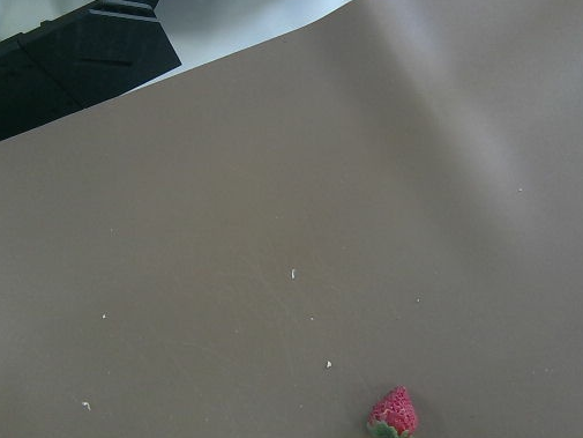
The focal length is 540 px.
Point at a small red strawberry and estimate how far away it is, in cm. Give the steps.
Pixel: (393, 418)
Endpoints: (377, 437), (411, 402)
Apparent span = √((411 - 377)² + (437 - 402)²) = 49 px
True span ≈ 3.2 cm
Depth = focal length × true span / apparent span = 540 × 3.2 / 49 = 35.3 cm
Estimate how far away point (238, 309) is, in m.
0.403
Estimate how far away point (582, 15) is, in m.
0.468
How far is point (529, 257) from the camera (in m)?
0.408
